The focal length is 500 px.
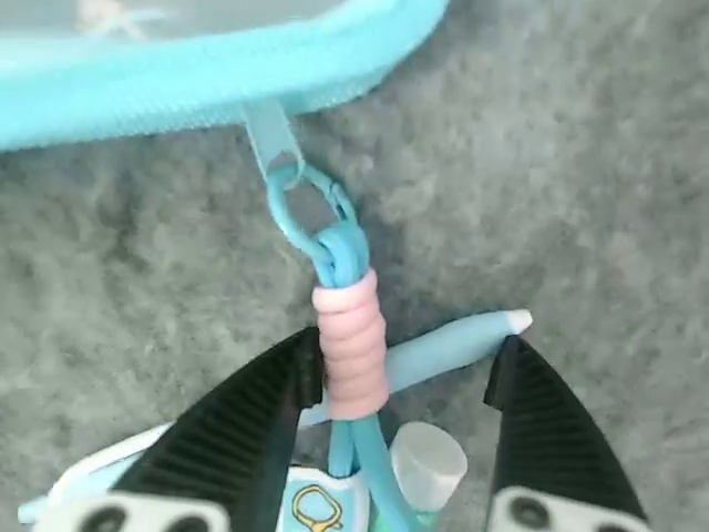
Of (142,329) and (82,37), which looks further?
(142,329)

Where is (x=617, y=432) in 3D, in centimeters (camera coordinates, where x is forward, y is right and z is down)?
(14.3, 7.2, 4.8)

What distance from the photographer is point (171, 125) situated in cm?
10.7

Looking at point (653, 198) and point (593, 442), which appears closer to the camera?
point (593, 442)

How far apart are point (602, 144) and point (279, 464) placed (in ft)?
0.323

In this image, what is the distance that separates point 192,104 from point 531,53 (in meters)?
0.071

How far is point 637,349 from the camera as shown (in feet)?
0.439

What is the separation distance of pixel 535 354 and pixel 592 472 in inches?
1.46

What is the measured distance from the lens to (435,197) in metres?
0.117

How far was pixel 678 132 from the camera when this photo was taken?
0.371 feet

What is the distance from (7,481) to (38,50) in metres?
0.123

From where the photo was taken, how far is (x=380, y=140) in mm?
112

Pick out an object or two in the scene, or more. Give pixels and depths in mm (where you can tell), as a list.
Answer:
- pale blue pen (448, 340): 126 mm
- teal cord (322, 238)
- pink ribbed sleeve (351, 344): 112 mm

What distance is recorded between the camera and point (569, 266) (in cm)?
12.4

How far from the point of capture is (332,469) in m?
0.137

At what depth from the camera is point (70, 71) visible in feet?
0.315

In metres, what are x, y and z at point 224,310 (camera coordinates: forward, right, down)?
(0.126, -0.036, 0.011)

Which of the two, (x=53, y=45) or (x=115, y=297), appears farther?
(x=115, y=297)
